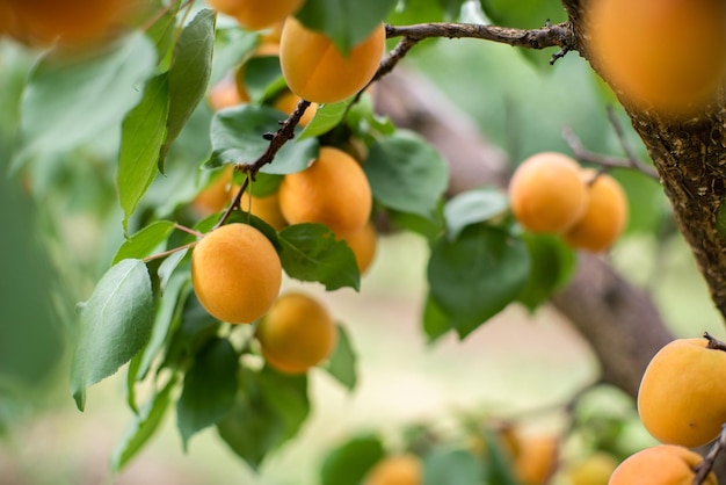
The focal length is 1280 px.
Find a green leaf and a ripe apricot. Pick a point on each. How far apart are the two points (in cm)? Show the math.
Green leaf: at (189, 73), depth ≈ 54.1 cm
Ripe apricot: at (327, 63), depth ≈ 50.6 cm
Offset in the image plane ≈ 5.9 cm
Depth offset = 54.1 - 50.6 = 3.5 cm
Distance = sqrt(offset in the image plane^2 + depth offset^2) = sqrt(5.9^2 + 3.5^2) = 6.9 cm
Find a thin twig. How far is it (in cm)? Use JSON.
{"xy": [604, 159], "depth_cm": 81.4}
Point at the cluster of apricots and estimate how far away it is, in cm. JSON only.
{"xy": [568, 201], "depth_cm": 74.0}
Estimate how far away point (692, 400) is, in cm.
52.2
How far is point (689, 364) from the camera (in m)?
0.524
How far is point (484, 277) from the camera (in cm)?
74.5
